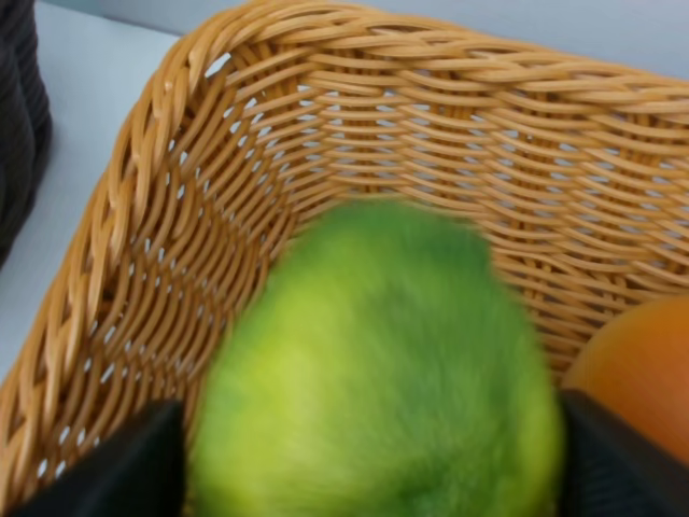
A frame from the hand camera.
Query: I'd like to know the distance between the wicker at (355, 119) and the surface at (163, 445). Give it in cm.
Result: 11.9 centimeters
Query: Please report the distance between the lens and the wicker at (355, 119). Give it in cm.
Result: 19.4 centimeters
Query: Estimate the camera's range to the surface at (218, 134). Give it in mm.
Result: 184 millimeters
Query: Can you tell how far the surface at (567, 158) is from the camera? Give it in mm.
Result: 185 millimeters
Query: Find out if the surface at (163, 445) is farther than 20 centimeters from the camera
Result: no
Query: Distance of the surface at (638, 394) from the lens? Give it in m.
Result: 0.151 meters
